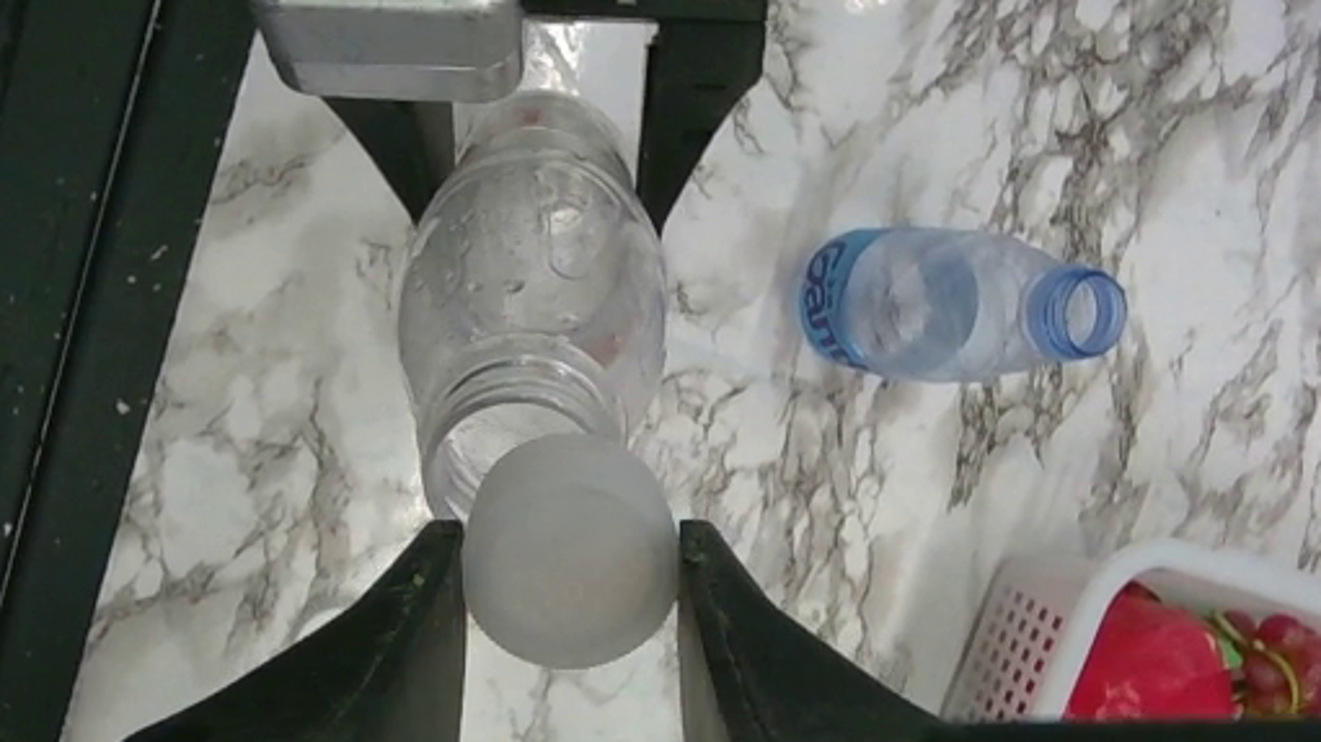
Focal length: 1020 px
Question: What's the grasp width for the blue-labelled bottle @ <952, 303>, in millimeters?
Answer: approx. 56 millimeters

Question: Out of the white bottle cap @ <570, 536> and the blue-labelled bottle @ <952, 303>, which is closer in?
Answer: the white bottle cap

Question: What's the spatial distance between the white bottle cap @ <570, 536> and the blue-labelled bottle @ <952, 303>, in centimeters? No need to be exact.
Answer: approx. 26 centimeters

